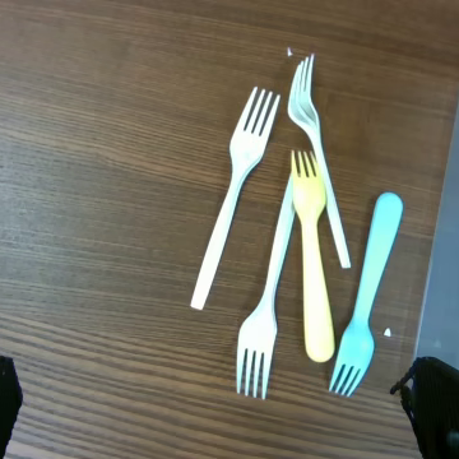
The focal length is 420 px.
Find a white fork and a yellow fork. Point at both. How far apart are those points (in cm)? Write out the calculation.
White fork: pixel (251, 133), depth ≈ 32.0 cm
Yellow fork: pixel (309, 184), depth ≈ 31.4 cm
Offset across the image ≈ 5.9 cm
Depth offset = 32.0 − 31.4 = 0.6 cm
Distance = √(offset across the image² + depth offset²) = √(5.9² + 0.6²) = 5.9 cm
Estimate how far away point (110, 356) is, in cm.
29.0
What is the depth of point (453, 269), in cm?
31.8
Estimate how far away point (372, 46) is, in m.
0.340
